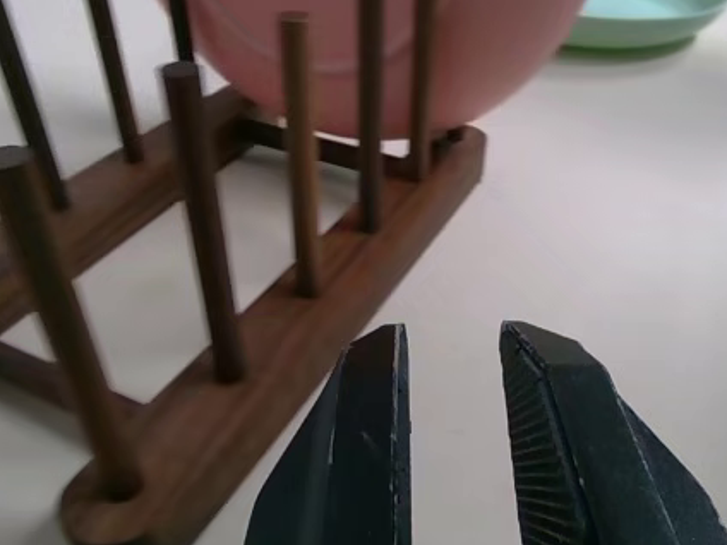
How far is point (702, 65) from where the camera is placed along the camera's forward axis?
0.397 meters

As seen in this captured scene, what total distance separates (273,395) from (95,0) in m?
0.145

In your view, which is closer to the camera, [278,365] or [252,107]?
[278,365]

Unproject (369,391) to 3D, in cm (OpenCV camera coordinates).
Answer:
(0.1, 1.4, 7.8)

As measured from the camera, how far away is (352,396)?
0.077 metres

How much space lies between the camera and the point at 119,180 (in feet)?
0.817

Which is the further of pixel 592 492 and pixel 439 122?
pixel 439 122

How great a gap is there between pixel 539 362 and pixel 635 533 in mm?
26

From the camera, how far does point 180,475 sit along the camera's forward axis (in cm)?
14.7

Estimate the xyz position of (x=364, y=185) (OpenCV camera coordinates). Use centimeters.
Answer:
(0.0, -2.7, 21.3)

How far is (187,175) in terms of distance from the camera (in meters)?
0.134

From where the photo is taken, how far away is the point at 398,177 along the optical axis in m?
0.250

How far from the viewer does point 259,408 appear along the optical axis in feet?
0.542

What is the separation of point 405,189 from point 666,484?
18.5 cm

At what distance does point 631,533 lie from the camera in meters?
0.059

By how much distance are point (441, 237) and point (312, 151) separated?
0.095 metres

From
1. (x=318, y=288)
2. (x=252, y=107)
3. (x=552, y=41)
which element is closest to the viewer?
(x=318, y=288)

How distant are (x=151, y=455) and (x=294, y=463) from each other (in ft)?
0.296

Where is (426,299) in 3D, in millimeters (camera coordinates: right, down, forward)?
(21, 9, 225)

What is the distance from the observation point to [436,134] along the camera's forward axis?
264 mm

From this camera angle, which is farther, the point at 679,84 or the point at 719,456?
the point at 679,84

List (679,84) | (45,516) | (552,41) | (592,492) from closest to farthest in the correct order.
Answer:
(592,492), (45,516), (552,41), (679,84)
